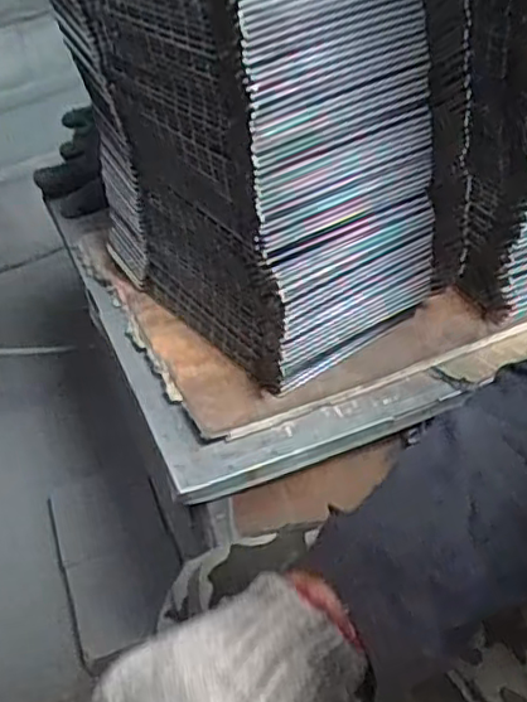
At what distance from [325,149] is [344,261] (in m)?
0.101

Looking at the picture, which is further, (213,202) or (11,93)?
(11,93)

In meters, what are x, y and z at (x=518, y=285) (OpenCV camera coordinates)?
(0.248, -0.064, 0.733)

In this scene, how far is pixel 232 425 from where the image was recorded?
664 millimetres

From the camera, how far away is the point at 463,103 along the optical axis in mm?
639

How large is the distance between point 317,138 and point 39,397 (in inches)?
33.72

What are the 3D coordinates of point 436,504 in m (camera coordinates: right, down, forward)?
(0.088, 0.078, 0.385)

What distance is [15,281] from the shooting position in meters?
1.645

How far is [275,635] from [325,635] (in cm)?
2.3

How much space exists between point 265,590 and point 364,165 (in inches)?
15.63

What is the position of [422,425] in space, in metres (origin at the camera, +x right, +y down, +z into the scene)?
(0.148, 0.069, 0.704)

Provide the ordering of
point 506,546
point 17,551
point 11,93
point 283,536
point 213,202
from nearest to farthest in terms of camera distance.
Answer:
point 506,546 < point 283,536 < point 213,202 < point 17,551 < point 11,93

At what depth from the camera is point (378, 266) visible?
0.686 metres

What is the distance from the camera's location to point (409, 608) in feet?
1.206

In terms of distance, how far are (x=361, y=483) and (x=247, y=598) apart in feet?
1.283

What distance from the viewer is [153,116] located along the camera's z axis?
0.643 metres

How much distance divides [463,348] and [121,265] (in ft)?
1.190

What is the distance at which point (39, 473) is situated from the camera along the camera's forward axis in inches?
48.73

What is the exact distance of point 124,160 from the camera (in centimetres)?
72.6

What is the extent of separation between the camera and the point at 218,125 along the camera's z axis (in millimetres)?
574

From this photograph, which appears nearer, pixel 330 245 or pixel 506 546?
pixel 506 546

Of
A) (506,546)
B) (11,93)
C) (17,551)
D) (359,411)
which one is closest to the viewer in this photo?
(506,546)

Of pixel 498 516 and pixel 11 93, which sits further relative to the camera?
pixel 11 93
